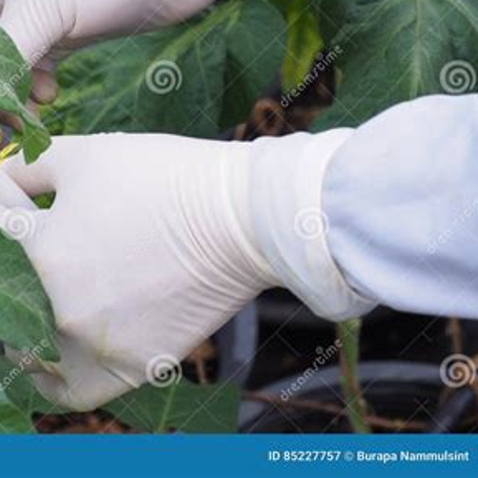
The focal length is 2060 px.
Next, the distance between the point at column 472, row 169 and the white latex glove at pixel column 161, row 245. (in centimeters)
14.7
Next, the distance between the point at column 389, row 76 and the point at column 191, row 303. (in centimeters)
16.3
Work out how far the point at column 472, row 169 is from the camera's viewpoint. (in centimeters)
86.7
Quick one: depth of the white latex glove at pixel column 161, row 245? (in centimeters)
92.8
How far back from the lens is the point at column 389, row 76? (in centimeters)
101.0
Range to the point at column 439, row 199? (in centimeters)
87.2
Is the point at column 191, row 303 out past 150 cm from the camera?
No
